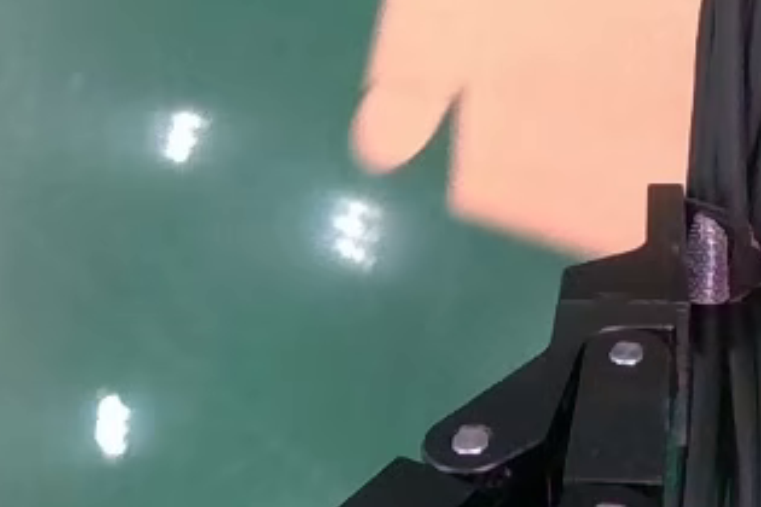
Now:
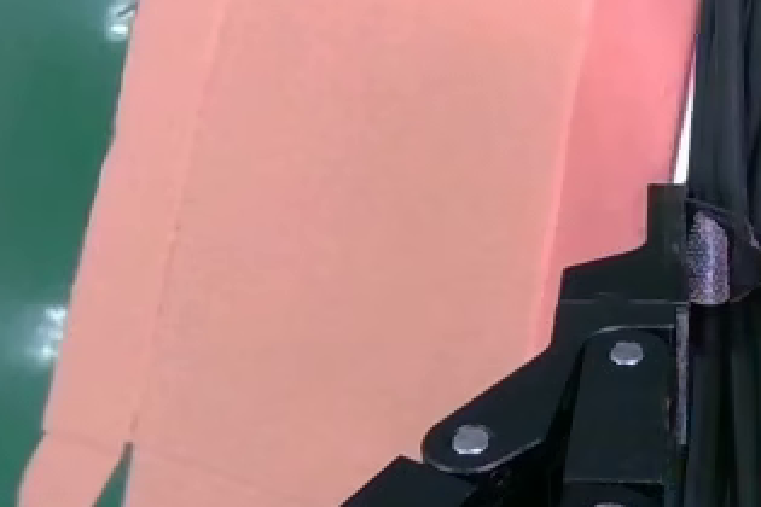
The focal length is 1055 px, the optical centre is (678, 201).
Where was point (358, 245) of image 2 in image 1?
out of view
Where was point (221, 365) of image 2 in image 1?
[535, 23]
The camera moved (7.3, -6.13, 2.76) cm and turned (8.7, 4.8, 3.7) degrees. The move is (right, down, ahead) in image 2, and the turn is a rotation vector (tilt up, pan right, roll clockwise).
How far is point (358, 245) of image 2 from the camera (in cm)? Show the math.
Match in image 1: out of view, so can't triangulate
Depth by eye ≈ 35.0 cm
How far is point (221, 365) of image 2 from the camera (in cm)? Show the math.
Match in image 1: (535, 23)
Lens distortion: small
Without the rotation = (535, 23) rotated by (-8.7, -4.8, -3.7) degrees = (440, 196)
Parallax in x = 440 - 221 = 219 px
Pixels from centre = 440 - 678 = -238 px
Depth = (focal length × move right - pixels from centre × move ahead) / parallax = (1055 × 7.3 - (-238) × 2.76) / 219 = (7701.5 - (-656.88)) / 219 = 8358.38 / 219 = 38.2 cm
